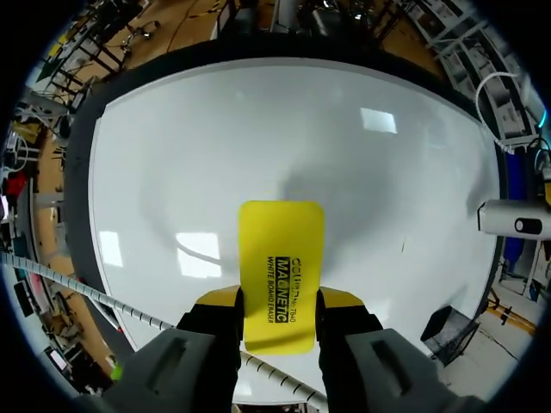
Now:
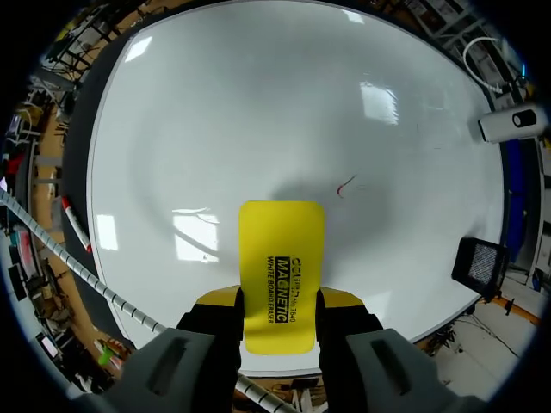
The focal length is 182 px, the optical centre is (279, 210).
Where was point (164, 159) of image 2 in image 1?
[173, 295]
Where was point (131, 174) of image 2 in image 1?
[147, 297]
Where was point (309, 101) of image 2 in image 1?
hidden
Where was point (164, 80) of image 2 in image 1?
[145, 211]
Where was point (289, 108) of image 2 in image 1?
hidden
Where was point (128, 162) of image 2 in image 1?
[141, 287]
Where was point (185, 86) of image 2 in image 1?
[169, 228]
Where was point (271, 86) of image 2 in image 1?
hidden
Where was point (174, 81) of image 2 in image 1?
[156, 216]
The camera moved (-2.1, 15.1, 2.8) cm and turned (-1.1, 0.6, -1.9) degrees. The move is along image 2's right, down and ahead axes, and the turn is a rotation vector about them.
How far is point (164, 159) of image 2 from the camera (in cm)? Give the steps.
In image 1: (173, 295)
Lens distortion: too large to triangulate
Depth by eye ≈ 15.3 cm
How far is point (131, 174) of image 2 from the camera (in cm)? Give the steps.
In image 1: (147, 297)
Lens distortion: too large to triangulate
Depth by eye ≈ 15.2 cm
